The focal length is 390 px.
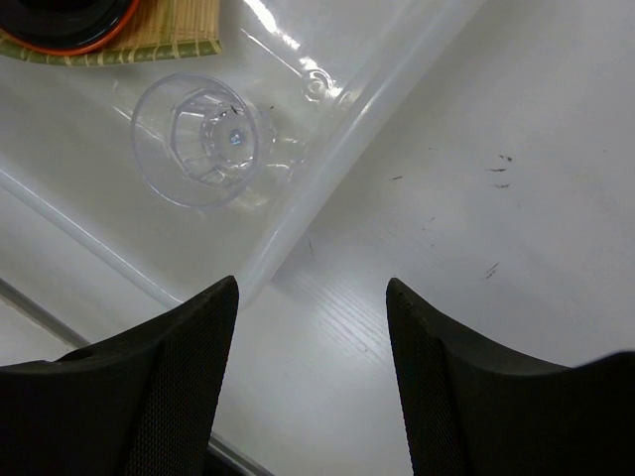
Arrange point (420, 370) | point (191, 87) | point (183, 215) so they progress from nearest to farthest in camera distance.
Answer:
point (420, 370) < point (191, 87) < point (183, 215)

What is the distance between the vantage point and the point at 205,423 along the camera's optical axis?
11.1cm

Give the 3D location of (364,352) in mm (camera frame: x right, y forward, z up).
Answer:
(37, 379, -114)

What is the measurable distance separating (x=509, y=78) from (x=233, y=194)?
0.241 m

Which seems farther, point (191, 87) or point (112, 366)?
point (191, 87)

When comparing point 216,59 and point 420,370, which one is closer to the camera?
point 420,370

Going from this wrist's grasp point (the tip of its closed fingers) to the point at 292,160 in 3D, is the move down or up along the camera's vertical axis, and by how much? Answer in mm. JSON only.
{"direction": "up", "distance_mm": 82}

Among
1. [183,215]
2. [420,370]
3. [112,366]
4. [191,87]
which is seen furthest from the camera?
[183,215]

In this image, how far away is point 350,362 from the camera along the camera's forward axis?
384 mm

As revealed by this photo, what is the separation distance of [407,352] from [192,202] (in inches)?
11.36

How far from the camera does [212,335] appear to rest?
11.7 centimetres

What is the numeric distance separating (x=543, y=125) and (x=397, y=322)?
0.254m

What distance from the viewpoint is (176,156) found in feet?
1.111

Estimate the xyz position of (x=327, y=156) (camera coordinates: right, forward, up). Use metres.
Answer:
(0.001, 0.206, 0.042)

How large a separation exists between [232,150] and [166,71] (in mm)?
82

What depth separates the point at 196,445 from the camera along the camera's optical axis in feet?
0.340

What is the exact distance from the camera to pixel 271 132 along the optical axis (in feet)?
1.060

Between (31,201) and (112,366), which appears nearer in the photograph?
(112,366)

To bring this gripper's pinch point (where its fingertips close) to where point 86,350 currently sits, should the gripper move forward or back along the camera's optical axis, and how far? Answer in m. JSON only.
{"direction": "back", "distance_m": 0.070}

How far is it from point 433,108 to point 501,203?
97mm

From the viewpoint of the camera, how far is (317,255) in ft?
1.160

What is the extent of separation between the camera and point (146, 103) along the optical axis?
0.327m

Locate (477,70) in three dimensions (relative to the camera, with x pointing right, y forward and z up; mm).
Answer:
(115, 293, 125)

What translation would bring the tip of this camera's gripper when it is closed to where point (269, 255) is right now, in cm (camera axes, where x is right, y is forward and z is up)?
(-2.7, 7.3, 0.8)

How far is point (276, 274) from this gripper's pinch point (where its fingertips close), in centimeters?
21.9

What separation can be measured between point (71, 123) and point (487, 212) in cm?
36.8

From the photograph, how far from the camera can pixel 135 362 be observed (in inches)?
2.80
